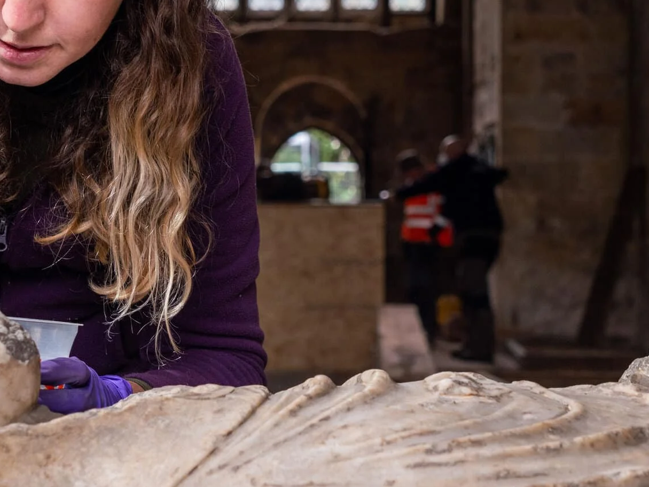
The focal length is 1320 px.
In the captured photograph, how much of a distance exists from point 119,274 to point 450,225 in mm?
8541

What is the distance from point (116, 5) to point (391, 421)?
768 millimetres

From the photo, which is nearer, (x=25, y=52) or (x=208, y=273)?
(x=25, y=52)

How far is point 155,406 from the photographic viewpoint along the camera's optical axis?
1.71 m

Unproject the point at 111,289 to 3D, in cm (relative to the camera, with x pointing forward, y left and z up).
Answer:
(207, 34, -7)

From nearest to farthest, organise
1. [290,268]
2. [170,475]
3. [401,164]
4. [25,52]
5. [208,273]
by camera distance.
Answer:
[170,475], [25,52], [208,273], [290,268], [401,164]

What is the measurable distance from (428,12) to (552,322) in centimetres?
658

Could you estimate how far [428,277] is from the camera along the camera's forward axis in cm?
1169

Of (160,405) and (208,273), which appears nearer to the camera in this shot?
(160,405)

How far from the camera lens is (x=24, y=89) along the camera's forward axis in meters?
2.09

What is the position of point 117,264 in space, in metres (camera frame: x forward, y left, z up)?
(2.05, 0.32, -0.03)

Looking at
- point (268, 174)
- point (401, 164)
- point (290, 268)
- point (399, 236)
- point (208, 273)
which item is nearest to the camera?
point (208, 273)

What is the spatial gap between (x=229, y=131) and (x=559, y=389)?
739 millimetres

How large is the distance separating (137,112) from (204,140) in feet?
0.64

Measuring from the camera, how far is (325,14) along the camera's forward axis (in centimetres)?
1813

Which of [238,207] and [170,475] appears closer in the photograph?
[170,475]

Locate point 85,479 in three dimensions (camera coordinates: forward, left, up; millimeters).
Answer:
(1589, 289, -284)

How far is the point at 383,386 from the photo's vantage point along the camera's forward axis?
5.88 ft

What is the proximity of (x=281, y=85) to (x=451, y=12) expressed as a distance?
7.92ft

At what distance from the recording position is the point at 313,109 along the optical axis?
17.5m

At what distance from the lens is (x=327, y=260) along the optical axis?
7.87m

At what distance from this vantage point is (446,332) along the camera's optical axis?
11.8m

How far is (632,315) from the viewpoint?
1234cm
